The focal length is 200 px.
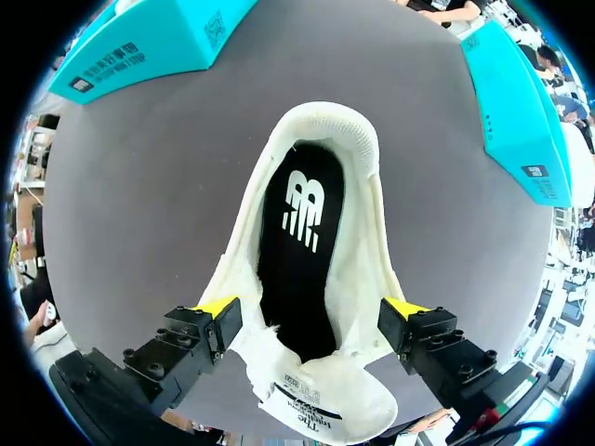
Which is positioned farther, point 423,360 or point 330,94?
point 330,94

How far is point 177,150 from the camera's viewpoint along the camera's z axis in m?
0.162

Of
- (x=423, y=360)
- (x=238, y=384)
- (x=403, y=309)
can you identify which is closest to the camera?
(x=423, y=360)

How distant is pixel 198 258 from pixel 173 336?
13.8 cm

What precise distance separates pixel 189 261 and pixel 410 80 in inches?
13.83

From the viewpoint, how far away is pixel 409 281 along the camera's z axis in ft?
0.682

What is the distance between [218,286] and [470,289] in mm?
343

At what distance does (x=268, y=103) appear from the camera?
0.553 feet

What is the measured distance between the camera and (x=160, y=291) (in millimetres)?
176

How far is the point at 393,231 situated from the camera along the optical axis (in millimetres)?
198

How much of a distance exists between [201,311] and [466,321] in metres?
0.387

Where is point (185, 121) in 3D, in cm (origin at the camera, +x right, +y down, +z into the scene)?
(-13.8, -11.8, 15.9)

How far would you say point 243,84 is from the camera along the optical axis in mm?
162

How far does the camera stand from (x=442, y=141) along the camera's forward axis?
0.194m

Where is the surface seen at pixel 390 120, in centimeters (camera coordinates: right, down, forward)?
(9.1, -12.3, 18.4)

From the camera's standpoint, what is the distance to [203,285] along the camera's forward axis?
0.594 ft
